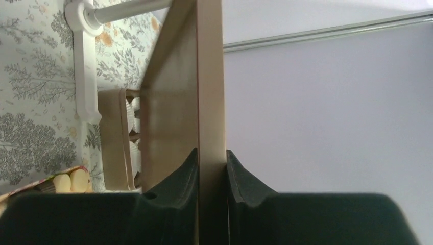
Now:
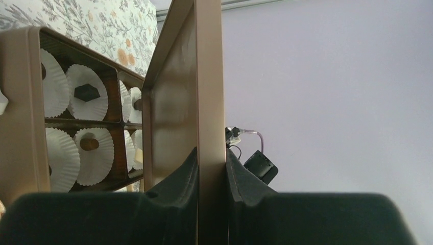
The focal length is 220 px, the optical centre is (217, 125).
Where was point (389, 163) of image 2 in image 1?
[384, 184]
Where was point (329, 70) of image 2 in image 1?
[327, 100]
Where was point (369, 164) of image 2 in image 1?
[365, 184]
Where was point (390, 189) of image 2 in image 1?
hidden
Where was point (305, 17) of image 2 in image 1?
[306, 55]
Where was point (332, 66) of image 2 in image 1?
[330, 96]
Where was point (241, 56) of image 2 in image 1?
[252, 86]
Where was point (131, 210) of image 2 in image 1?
on the gripper
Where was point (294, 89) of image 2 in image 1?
[296, 114]
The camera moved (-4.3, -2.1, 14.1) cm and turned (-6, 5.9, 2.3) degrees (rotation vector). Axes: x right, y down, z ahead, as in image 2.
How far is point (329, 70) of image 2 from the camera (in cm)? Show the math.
In image 1: (327, 100)
Lens distortion: small
Without the rotation = (327, 100) rotated by (6, -5.9, -2.3) degrees = (300, 74)
Disparity in x = 300 - 329 = -29 px
Pixels from centre = 300 - 217 = 83 px
Depth = (focal length · move right - pixels from centre · move ahead) / disparity = (220 · (-4.3) - 83 · 14.1) / (-29) = (-946 - 1170.3) / (-29) = -2116.3 / (-29) = 73.0 cm
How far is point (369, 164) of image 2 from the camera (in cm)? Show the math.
In image 1: (365, 184)
Lens distortion: small
Without the rotation = (365, 184) rotated by (6, -5.9, -2.3) degrees = (333, 152)
Disparity in x = 333 - 369 = -36 px
Pixels from centre = 333 - 217 = 116 px
Depth = (focal length · move right - pixels from centre · move ahead) / disparity = (220 · (-4.3) - 116 · 14.1) / (-36) = (-946 - 1635.6) / (-36) = -2581.6 / (-36) = 71.7 cm
